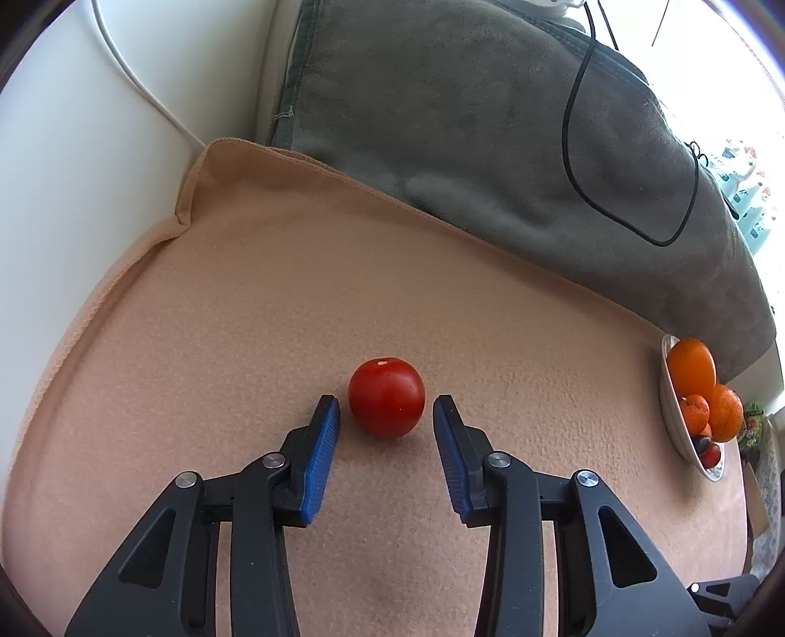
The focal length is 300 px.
**Work out how far the red cherry tomato at column 385, row 388 is from the grey towel at column 437, row 102. Measure in cm. Leave out the unit.**
18.5

**For my lab report, what is the width of the red cherry tomato at column 385, row 388, in cm? Leave out the unit.**
2.9

**Of the red cherry tomato at column 385, row 388 and the grey towel, which sits deeper in the scene?**
grey towel

